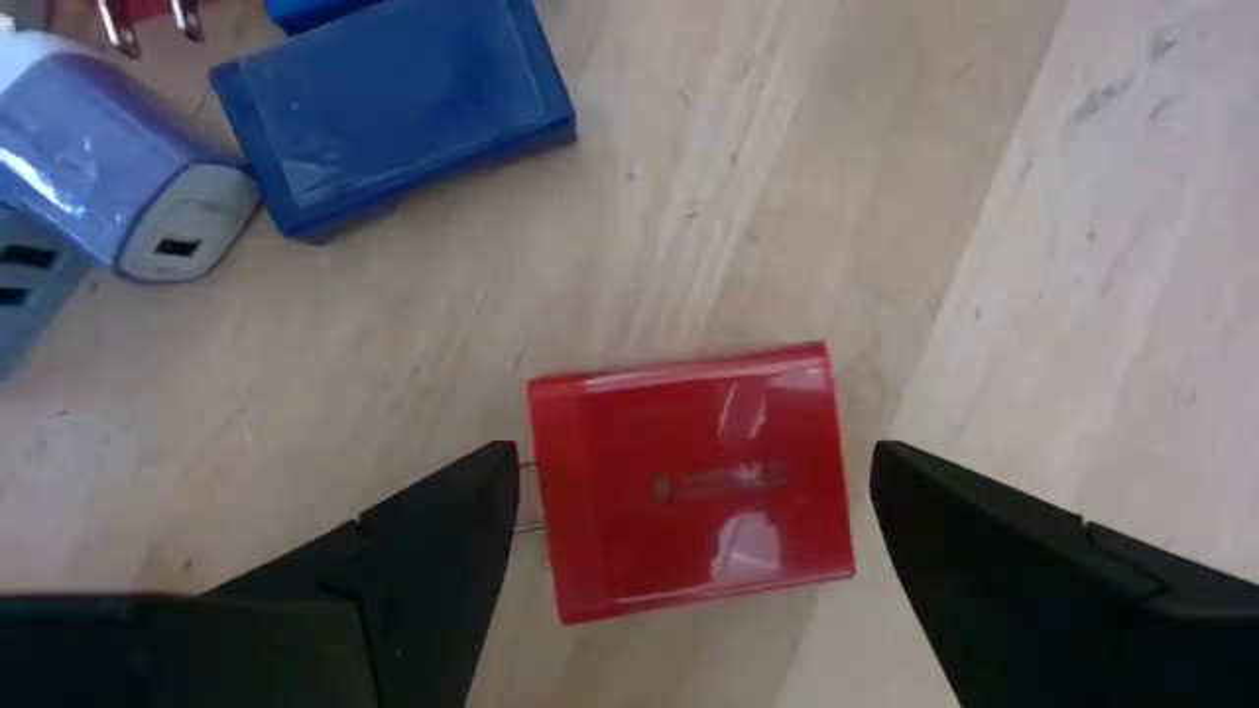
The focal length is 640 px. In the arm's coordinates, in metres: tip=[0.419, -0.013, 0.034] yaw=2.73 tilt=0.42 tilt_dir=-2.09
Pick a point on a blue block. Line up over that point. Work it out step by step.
Blue block: pixel (396, 107)
Where the gripper would land: (694, 465)
Gap right in the picture ≈ -0.053 m
Gap up in the picture ≈ 0.064 m
Picture right, in the arm's axes = (cos(yaw), sin(yaw)) = (cos(2.73), sin(2.73)) = (-0.916, 0.400)
Picture up, in the arm's axes = (-sin(yaw), cos(yaw)) = (-0.400, -0.916)
Move = gap right × picture right + gap up × picture up = -0.053 × (-0.916, 0.400) + 0.064 × (-0.400, -0.916) = (0.023, -0.080) m
New position = tip + move = (0.419, -0.013) + (0.023, -0.080) = (0.442, -0.093) m
Distance to move = √(0.023² + (-0.080)²) = 0.083 m
Lined up to begin with (within 0.02 m)? 0.083 ≥ 0.02, so no
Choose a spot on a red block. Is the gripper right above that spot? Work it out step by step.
Red block: pixel (689, 482)
Where the gripper would land: (694, 465)
Gap right in the picture ≈ -0.001 m
Gap up in the picture ≈ -0.003 m
Picture right, in the arm's axes = (cos(yaw), sin(yaw)) = (cos(2.73), sin(2.73)) = (-0.916, 0.400)
Picture up, in the arm's axes = (-sin(yaw), cos(yaw)) = (-0.400, -0.916)
Move = gap right × picture right + gap up × picture up = -0.001 × (-0.916, 0.400) + (-0.003) × (-0.400, -0.916) = (0.002, 0.002) m
New position = tip + move = (0.419, -0.013) + (0.002, 0.002) = (0.421, -0.011) m
Distance to move = √(0.002² + 0.002²) = 0.003 m
Lined up (within 0.02 m)? 0.003 < 0.02, so yes
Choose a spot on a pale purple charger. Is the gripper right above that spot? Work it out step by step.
Pale purple charger: pixel (119, 166)
Where the gripper would land: (694, 465)
Gap right in the picture ≈ -0.094 m
Gap up in the picture ≈ 0.048 m
Picture right, in the arm's axes = (cos(yaw), sin(yaw)) = (cos(2.73), sin(2.73)) = (-0.916, 0.400)
Picture up, in the arm's axes = (-sin(yaw), cos(yaw)) = (-0.400, -0.916)
Move = gap right × picture right + gap up × picture up = -0.094 × (-0.916, 0.400) + 0.048 × (-0.400, -0.916) = (0.067, -0.082) m
New position = tip + move = (0.419, -0.013) + (0.067, -0.082) = (0.486, -0.095) m
Distance to move = √(0.067² + (-0.082)²) = 0.106 m
Lined up (within 0.02 m)? 0.106 ≥ 0.02, so no
